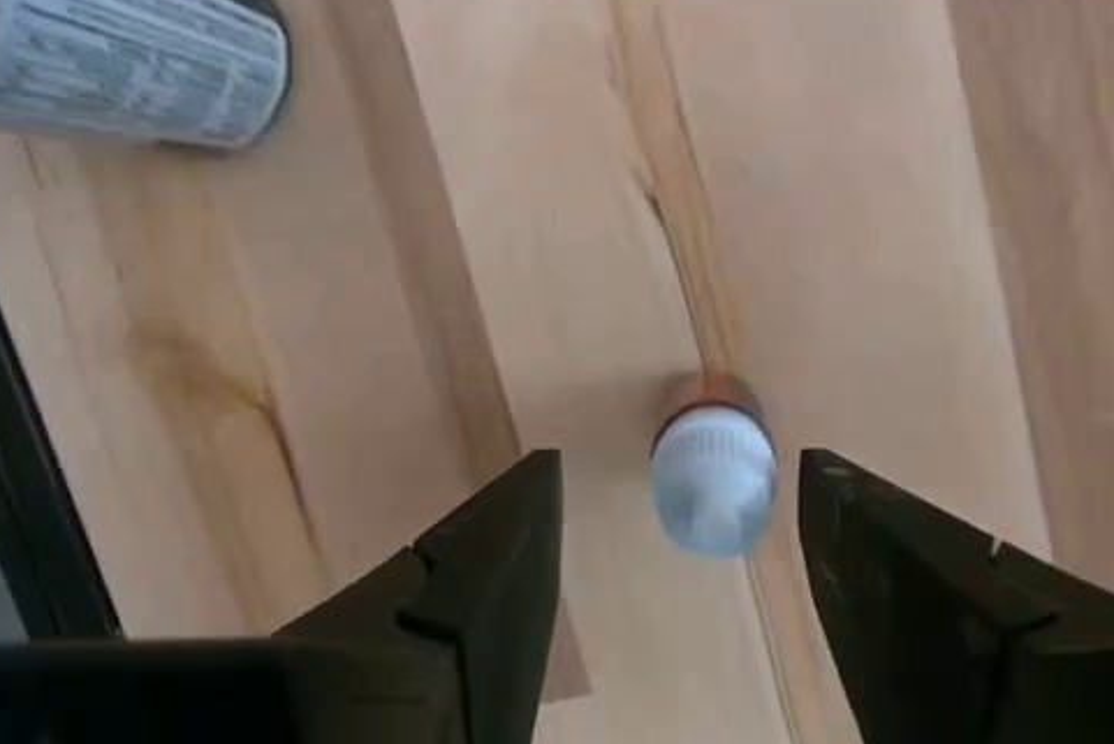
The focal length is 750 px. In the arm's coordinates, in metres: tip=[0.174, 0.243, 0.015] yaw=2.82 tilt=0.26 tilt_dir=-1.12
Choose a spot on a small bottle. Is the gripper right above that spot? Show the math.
Small bottle: at (714, 448)
Spot straight below the gripper: (687, 478)
Error right in the picture ≈ 0.005 m
Error up in the picture ≈ 0.008 m
Picture right, in the arm's axes = (cos(yaw), sin(yaw)) = (cos(2.82), sin(2.82)) = (-0.949, 0.316)
Picture up, in the arm's axes = (-sin(yaw), cos(yaw)) = (-0.316, -0.949)
Move = error right × picture right + error up × picture up = 0.005 × (-0.949, 0.316) + 0.008 × (-0.316, -0.949) = (-0.007, -0.006) m
Goal = tip + move = (0.174, 0.243) + (-0.007, -0.006) = (0.167, 0.237) m
Distance to move = √((-0.007)² + (-0.006)²) = 0.009 m
Lined up (within 0.02 m)? 0.009 < 0.02, so yes
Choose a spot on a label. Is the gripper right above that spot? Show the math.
Label: at (40, 33)
Spot straight below the gripper: (687, 478)
Error right in the picture ≈ -0.074 m
Error up in the picture ≈ 0.059 m
Picture right, in the arm's axes = (cos(yaw), sin(yaw)) = (cos(2.82), sin(2.82)) = (-0.949, 0.316)
Picture up, in the arm's axes = (-sin(yaw), cos(yaw)) = (-0.316, -0.949)
Move = error right × picture right + error up × picture up = -0.074 × (-0.949, 0.316) + 0.059 × (-0.316, -0.949) = (0.052, -0.079) m
Goal = tip + move = (0.174, 0.243) + (0.052, -0.079) = (0.226, 0.164) m
Distance to move = √(0.052² + (-0.079)²) = 0.095 m
Lined up (within 0.02 m)? 0.095 ≥ 0.02, so no
